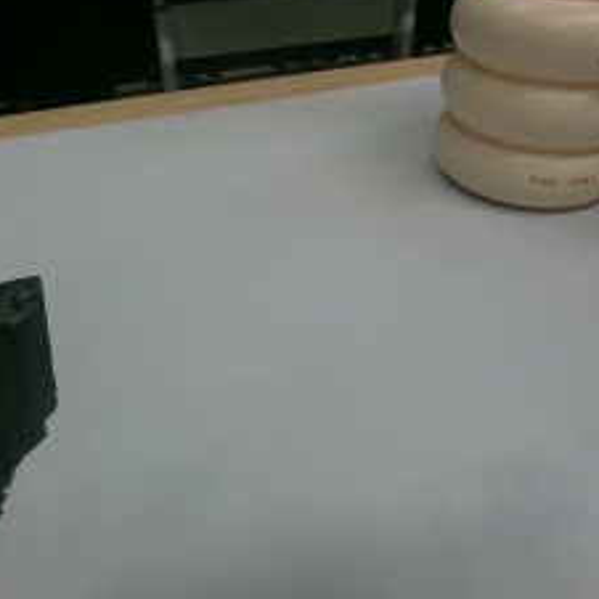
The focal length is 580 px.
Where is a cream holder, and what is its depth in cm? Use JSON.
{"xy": [547, 80], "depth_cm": 25.3}
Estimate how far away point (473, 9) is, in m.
0.263
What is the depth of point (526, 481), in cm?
17.4
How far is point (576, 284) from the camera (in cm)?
24.6
